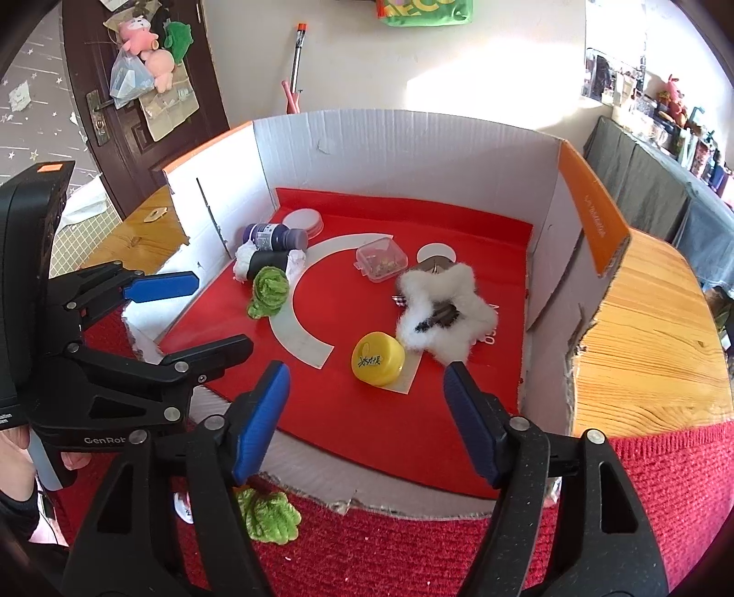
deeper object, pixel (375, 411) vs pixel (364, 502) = Pixel (375, 411)
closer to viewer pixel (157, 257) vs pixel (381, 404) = Pixel (381, 404)
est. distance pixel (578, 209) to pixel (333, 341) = 0.166 meters
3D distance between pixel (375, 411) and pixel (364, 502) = 0.068 meters
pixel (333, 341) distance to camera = 0.181 meters
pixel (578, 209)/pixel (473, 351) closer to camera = Pixel (578, 209)
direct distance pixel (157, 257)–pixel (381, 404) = 0.321 meters
